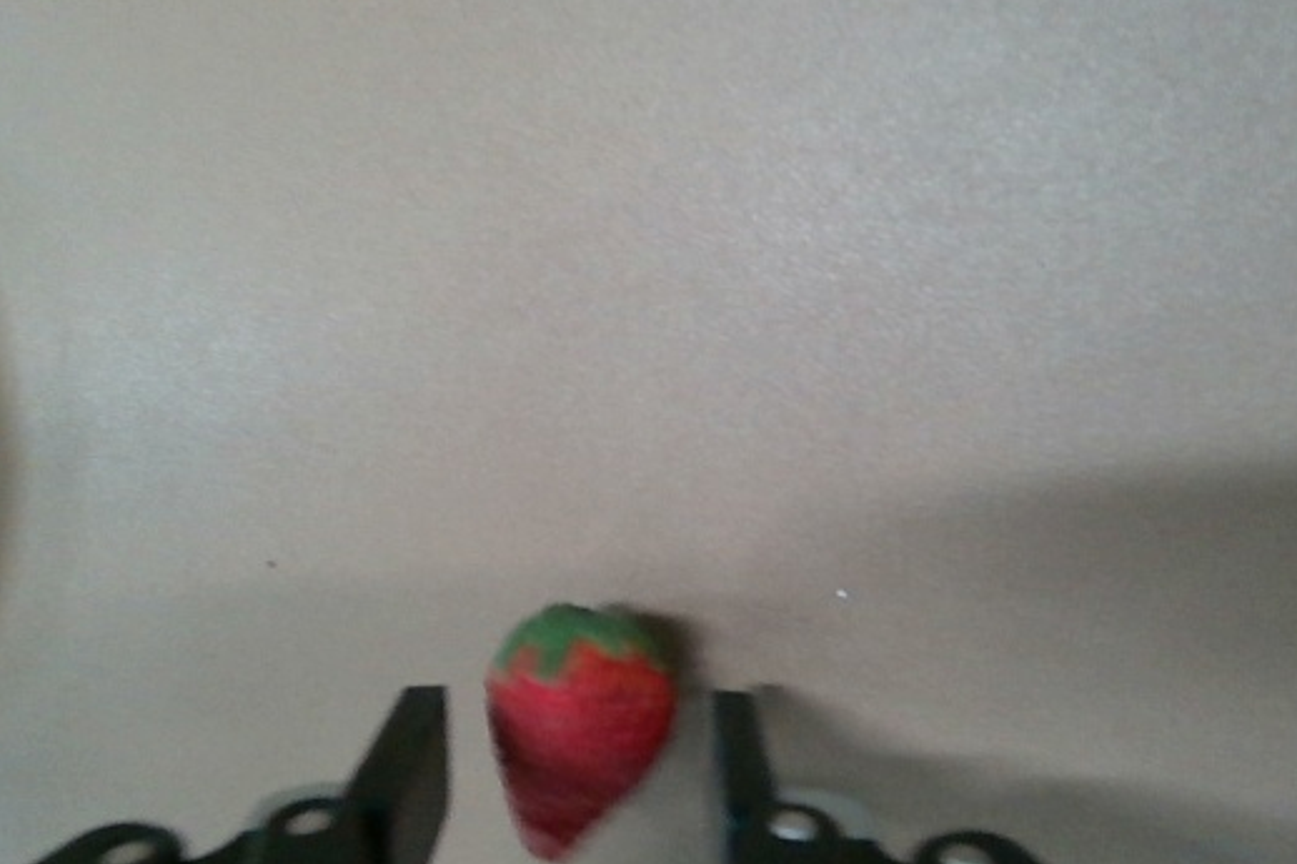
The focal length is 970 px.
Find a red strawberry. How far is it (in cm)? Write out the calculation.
Pixel: (579, 682)
Opposite edges: (504, 778), (647, 635)
Apparent span = √((647 - 504)² + (778 - 635)²) = 202 px
Real span ≈ 3.2 cm
Depth = focal length × real span / apparent span = 970 × 3.2 / 202 = 15.4 cm
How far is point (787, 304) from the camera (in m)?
0.15
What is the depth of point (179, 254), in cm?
22.4
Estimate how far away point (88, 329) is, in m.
0.24
